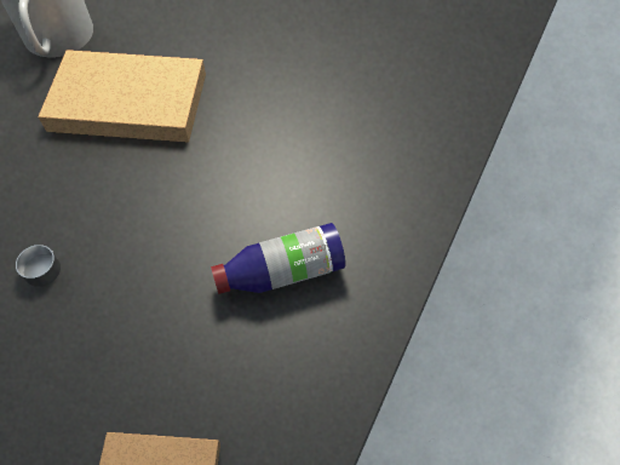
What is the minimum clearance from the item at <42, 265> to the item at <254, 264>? 6.8 inches
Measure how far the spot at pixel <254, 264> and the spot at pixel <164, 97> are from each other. 11.0 inches
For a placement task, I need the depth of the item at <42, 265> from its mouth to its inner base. 0.7 inches
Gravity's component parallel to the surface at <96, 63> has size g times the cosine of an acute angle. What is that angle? 90°
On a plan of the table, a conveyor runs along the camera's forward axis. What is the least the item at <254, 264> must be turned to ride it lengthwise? 72°
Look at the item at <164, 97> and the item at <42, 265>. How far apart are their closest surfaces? 6.8 inches
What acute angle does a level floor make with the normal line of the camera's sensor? 60°
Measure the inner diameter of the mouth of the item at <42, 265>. 1.5 inches
